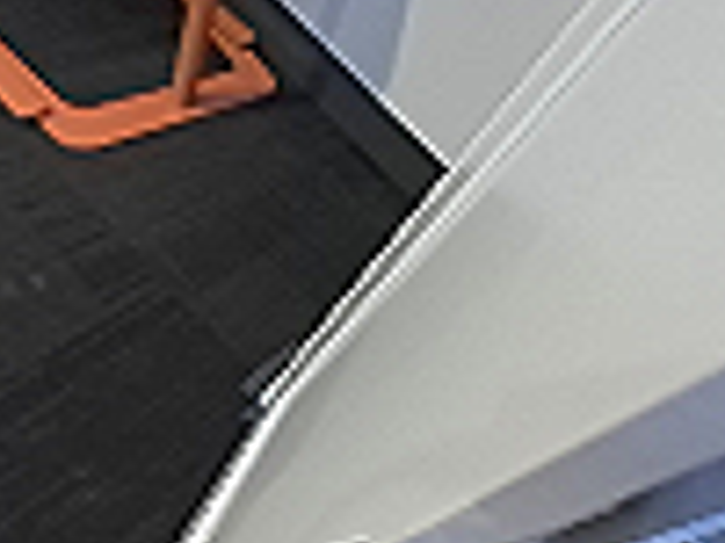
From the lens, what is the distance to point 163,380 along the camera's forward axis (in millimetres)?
777

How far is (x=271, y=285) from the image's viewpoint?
919 millimetres

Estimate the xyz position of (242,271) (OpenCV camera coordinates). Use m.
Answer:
(-0.159, 0.001, 0.912)

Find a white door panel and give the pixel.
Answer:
[663,271]

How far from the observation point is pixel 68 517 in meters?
0.67

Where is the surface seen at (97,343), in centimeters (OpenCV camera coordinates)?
(-29.3, 8.3, 77.0)

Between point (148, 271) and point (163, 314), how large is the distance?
6.3 cm

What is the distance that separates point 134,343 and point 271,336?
16.8 centimetres

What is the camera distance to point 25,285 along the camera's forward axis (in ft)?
2.53

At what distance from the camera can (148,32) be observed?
1080mm

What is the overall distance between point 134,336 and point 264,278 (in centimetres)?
19.3

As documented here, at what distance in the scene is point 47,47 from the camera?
967mm

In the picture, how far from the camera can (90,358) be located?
0.76 meters

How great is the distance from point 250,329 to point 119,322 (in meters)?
0.15

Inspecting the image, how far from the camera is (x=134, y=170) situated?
0.92 metres
